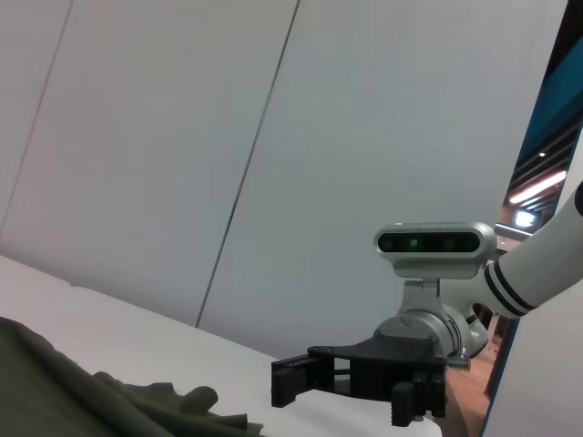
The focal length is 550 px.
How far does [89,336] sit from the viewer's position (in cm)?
64.6

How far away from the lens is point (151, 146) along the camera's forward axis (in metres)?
0.89

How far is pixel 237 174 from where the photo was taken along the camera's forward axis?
2.826 ft

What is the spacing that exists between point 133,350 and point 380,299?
0.36 meters

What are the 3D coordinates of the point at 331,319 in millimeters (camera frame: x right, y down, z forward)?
(67, 144, 823)

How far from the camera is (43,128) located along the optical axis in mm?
924

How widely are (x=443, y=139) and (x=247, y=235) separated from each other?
0.32m

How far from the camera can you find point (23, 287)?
769 mm

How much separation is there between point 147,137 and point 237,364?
39.8cm

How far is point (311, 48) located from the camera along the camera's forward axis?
0.85 metres

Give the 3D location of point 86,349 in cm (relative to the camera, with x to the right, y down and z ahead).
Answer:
(-21.4, 13.7, 60.1)

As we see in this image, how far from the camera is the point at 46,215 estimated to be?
3.010 feet

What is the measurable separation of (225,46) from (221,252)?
323 millimetres

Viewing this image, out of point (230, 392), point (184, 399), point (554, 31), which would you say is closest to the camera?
point (184, 399)

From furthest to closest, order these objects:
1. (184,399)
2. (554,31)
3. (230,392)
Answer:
(554,31)
(230,392)
(184,399)

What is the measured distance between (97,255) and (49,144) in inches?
7.95

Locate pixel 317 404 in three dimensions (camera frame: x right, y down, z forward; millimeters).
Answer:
(37, 216, 657)

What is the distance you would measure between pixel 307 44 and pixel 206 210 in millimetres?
299

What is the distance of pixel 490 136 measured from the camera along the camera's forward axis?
794 millimetres

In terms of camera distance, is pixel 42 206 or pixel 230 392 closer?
pixel 230 392

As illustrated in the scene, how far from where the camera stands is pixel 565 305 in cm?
223.5

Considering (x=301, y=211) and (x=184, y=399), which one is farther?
(x=301, y=211)

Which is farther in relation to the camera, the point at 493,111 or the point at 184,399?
the point at 493,111
